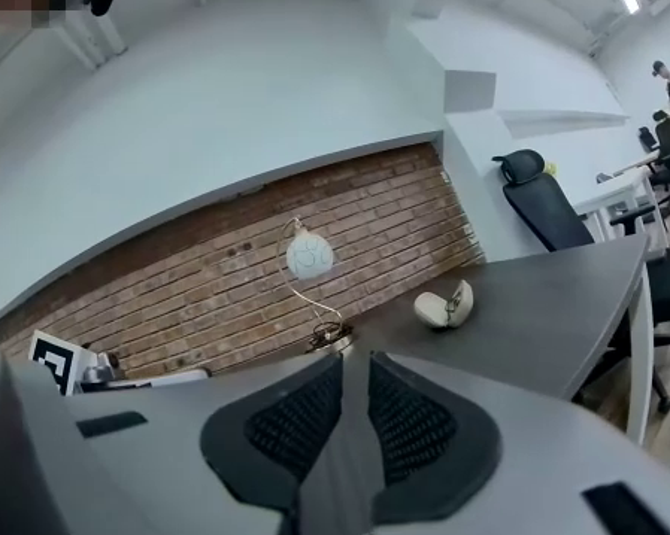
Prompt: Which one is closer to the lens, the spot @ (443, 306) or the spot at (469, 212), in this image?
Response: The spot @ (443, 306).

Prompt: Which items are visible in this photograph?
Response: The photograph shows a pair of gripper fingers, a grey table, an open white case, a hanging white globe, a brick section of wall, a black-and-white square marker, office chairs and white desks.

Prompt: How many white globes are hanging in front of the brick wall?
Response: There is one white globe hanging in front of the brick wall.

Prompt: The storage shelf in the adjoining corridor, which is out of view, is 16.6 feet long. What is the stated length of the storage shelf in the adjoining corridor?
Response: 16.6 feet.

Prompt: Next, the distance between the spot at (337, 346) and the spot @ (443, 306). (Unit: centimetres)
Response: Approx. 30.6 centimetres.

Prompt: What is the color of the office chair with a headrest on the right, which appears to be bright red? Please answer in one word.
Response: Black.

